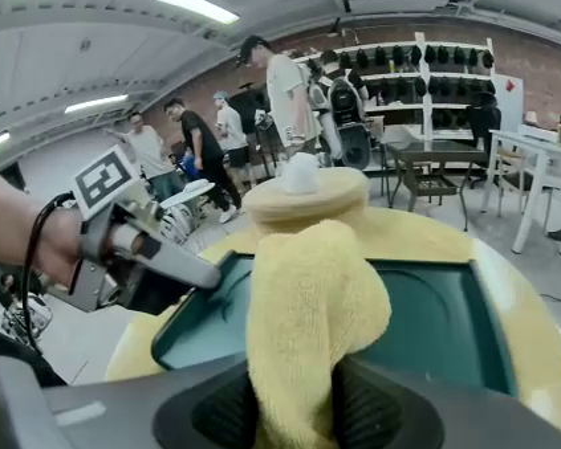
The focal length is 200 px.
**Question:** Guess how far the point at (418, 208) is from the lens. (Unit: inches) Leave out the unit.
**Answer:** 70.9

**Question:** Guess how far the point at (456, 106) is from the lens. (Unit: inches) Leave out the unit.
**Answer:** 77.0

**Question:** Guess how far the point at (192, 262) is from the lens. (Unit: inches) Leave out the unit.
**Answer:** 7.3

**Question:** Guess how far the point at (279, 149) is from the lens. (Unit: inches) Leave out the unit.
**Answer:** 145.2

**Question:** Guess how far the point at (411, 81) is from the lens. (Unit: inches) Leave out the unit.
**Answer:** 82.2

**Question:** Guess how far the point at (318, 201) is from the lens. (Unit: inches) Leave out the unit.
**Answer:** 11.7

